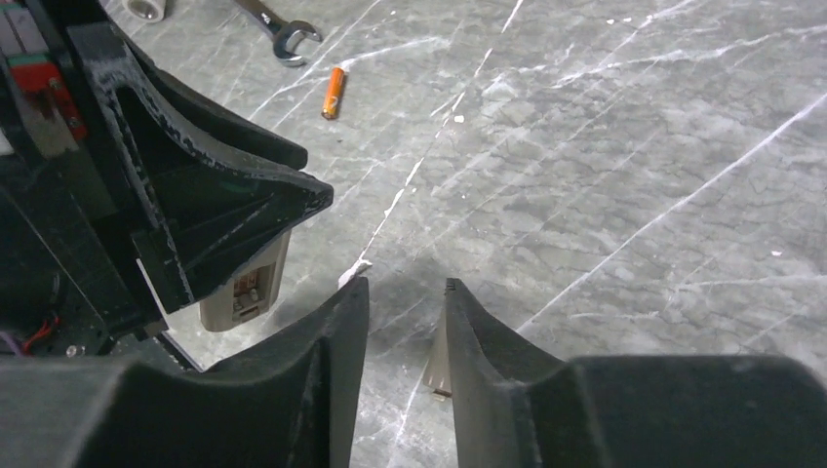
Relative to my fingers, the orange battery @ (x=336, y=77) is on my left.
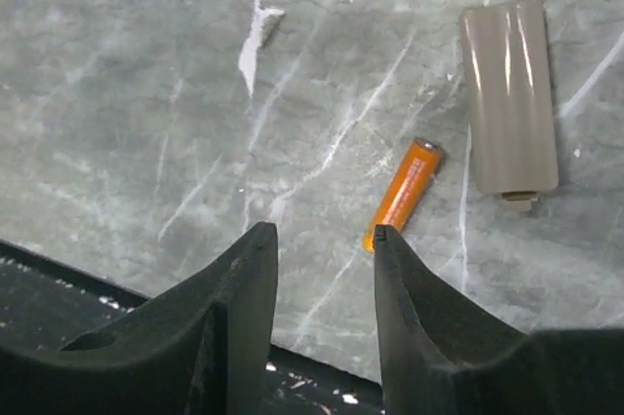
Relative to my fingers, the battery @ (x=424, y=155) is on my right.
